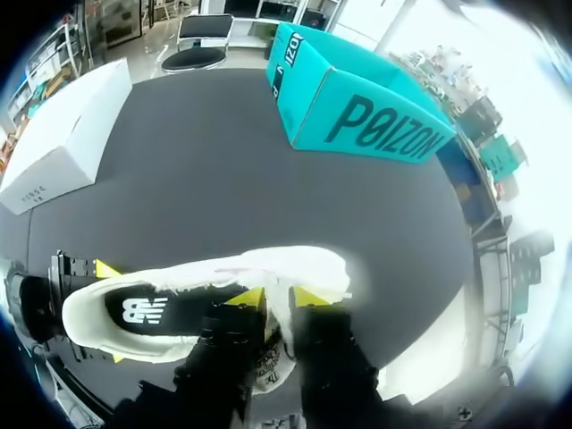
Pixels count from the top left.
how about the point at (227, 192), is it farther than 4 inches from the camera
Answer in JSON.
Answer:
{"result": true}
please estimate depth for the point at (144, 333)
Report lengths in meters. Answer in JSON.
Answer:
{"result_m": 0.130}
